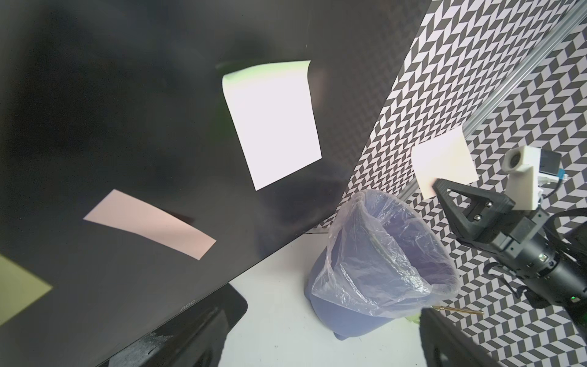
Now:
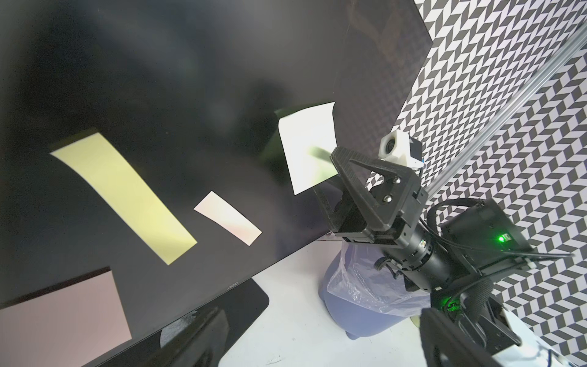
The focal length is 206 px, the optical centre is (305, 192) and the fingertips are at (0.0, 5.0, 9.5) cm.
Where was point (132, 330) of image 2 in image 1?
out of view
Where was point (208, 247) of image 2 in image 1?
[128, 269]
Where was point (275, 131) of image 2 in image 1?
[219, 96]
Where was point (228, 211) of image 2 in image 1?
[150, 214]
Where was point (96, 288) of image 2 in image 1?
out of view
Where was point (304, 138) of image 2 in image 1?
[266, 110]
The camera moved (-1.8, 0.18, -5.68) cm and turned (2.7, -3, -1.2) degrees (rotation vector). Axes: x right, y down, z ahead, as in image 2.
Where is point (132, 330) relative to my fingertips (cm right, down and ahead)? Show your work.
Same point in image 1: out of view, so can't triangulate
Estimated depth: about 18.6 cm
Right of the camera: about -15.8 cm
Down from the camera: about 11.7 cm
From the fingertips = (right, down, depth) - fingertips = (-15.8, 11.7, 18.6) - (0.0, 5.0, 9.5) = (-15.8, 6.7, 9.1) cm
Between the fingers? no
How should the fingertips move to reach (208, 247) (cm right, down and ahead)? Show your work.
Same point in image 1: (128, 269)
Lens distortion: small
Corrected for the turn = (128, 269) rotated by (-2.7, 3, 1.2) degrees = (141, 273)
Shift in x = 141 - 208 = -67 px
Pixels from centre = 141 - 305 = -164 px
Depth = (focal length * move right - pixels from centre * move ahead) / shift = (206 * (-1.8) - (-164) * (-5.68)) / (-67) = (-370.8 - 931.52) / (-67) = -1302.32 / (-67) = 19.4 cm
Right of the camera: about -9.2 cm
Down from the camera: about 4.9 cm
From the fingertips = (right, down, depth) - fingertips = (-9.2, 4.9, 19.4) - (0.0, 5.0, 9.5) = (-9.2, -0.1, 9.9) cm
Between the fingers? no
